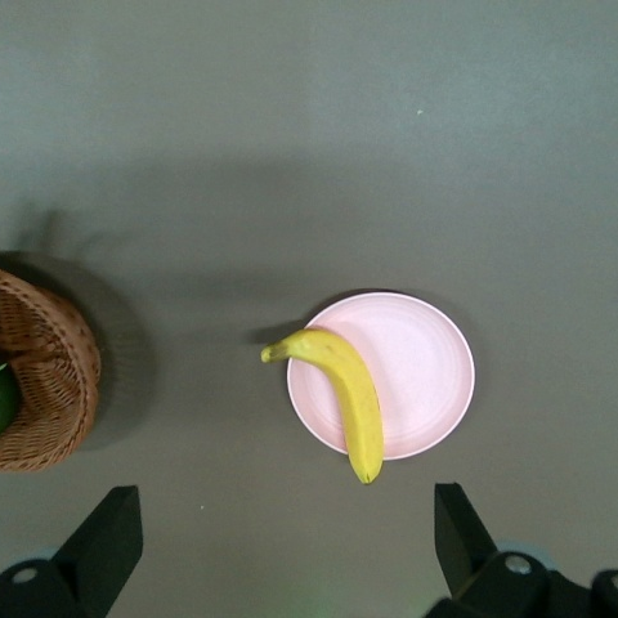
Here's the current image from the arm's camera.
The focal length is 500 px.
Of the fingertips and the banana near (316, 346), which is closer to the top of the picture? The banana near (316, 346)
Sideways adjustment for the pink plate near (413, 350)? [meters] Right 0.113 meters
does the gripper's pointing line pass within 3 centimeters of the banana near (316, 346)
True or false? True
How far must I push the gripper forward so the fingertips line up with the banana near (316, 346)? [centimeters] Approximately 33.4 centimeters
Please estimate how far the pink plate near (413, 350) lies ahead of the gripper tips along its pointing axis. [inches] Approximately 14.3 inches
